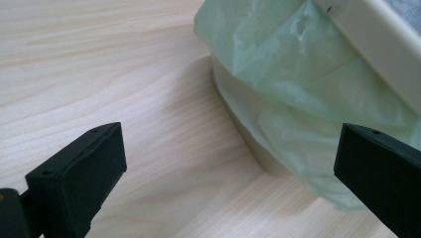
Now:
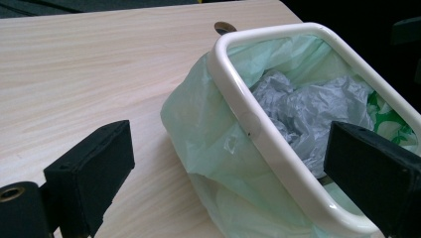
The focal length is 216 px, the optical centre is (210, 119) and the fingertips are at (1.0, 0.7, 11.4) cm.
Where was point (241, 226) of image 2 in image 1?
[297, 140]
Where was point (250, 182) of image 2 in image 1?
[315, 86]
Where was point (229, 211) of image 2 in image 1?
[280, 127]
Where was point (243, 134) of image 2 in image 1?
[318, 12]
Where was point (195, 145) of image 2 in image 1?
[243, 43]
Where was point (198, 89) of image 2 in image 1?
out of view
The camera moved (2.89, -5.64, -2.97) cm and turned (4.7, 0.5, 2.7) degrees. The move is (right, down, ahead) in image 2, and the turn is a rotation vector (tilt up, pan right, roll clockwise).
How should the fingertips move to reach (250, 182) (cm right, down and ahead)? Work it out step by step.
In image 1: (315, 86)
Lens distortion: small
Without the rotation = (315, 86) rotated by (-4.7, -0.5, -2.7) degrees = (310, 99)
Shift in y = 99 - 182 = -83 px
Pixels from centre = 99 - 119 = -20 px
Depth = (focal length · move down - pixels from centre · move ahead) / shift = (216 · (-5.64) - (-20) · (-2.97)) / (-83) = (-1218.24 - 59.4) / (-83) = -1277.64 / (-83) = 15.4 cm
Right of the camera = (x - centre x) · depth / focal length = (250 - 210) · 15.4 / 216 = 2.9 cm
Down from the camera = (y - centre y) · depth / focal length = (182 - 119) · 15.4 / 216 = 4.5 cm
From the fingertips = (right, down, depth) - fingertips = (2.9, 4.5, 15.4) - (1.0, 0.7, 11.4) = (1.9, 3.8, 4.0) cm
Between the fingers? no
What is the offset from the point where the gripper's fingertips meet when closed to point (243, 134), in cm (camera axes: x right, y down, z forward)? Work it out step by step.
In image 1: (318, 12)
Lens distortion: small
Without the rotation = (318, 12) rotated by (-4.7, -0.5, -2.7) degrees = (307, 29)
Shift in y = 29 - 134 = -105 px
Pixels from centre = 29 - 119 = -90 px
Depth = (focal length · move down - pixels from centre · move ahead) / shift = (216 · (-5.64) - (-90) · (-2.97)) / (-105) = (-1218.24 - 267.3) / (-105) = -1485.54 / (-105) = 14.1 cm
Right of the camera = (x - centre x) · depth / focal length = (243 - 210) · 14.1 / 216 = 2.2 cm
Down from the camera = (y - centre y) · depth / focal length = (134 - 119) · 14.1 / 216 = 1.0 cm
From the fingertips = (right, down, depth) - fingertips = (2.2, 1.0, 14.1) - (1.0, 0.7, 11.4) = (1.2, 0.3, 2.7) cm
Between the fingers? no
